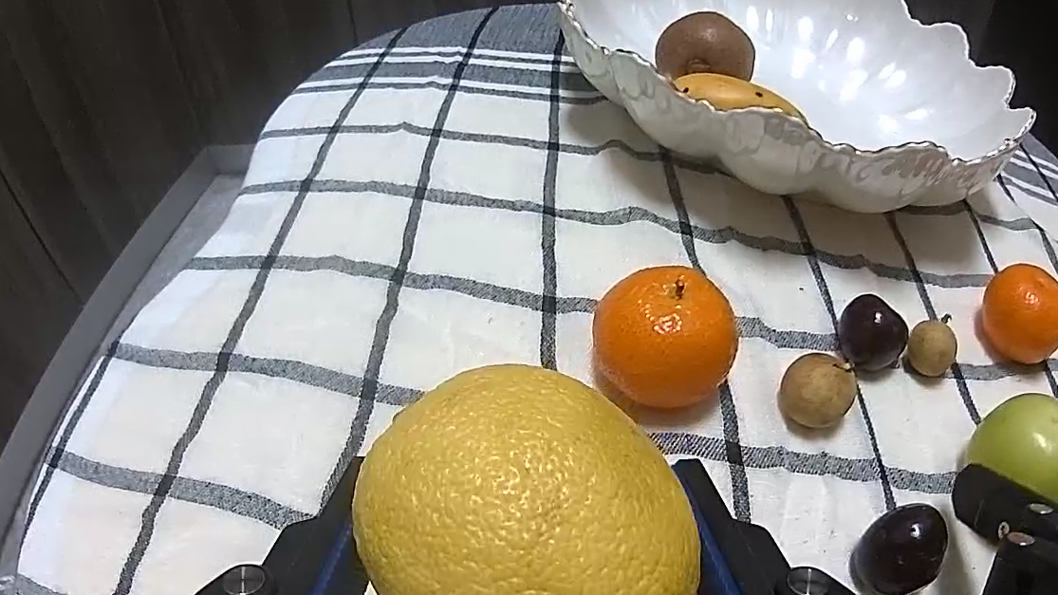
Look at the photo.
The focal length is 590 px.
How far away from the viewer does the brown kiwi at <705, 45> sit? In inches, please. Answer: 10.8 in
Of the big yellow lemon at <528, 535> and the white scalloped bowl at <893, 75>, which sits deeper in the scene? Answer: The white scalloped bowl
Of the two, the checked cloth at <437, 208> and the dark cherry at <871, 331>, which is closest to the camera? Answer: The dark cherry
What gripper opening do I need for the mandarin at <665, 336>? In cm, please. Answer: 4.6 cm
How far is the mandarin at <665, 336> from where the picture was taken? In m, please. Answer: 0.169 m
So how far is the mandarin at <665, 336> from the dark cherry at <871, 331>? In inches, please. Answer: 3.4 in
